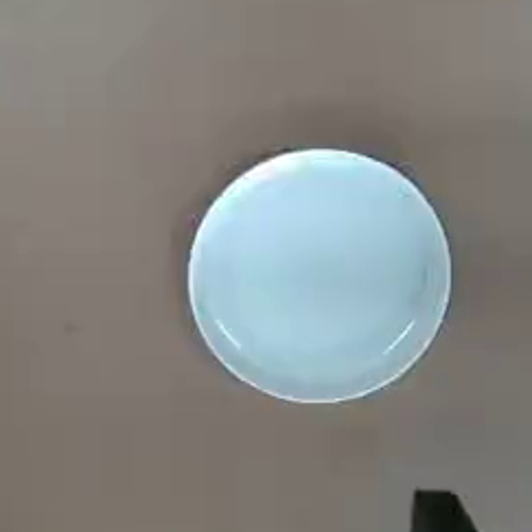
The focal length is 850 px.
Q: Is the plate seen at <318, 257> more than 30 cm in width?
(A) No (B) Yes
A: A
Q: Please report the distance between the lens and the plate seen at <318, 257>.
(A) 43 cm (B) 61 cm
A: B
